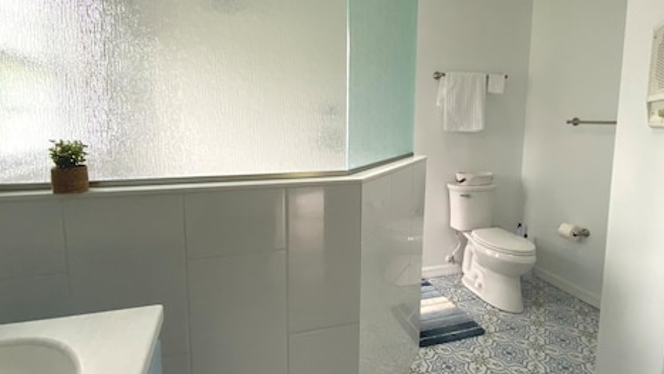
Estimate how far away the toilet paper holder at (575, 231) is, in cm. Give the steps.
Edges: (557, 227), (589, 236)
Real size: about 21.4 cm
Apparent size = sqrt((589 - 557)^2 + (236 - 227)^2) = 33 px
Focal length: about 360 px
Distance from the camera = focal length * real size / apparent size = 360 * 21.4 / 33 = 233.5 cm
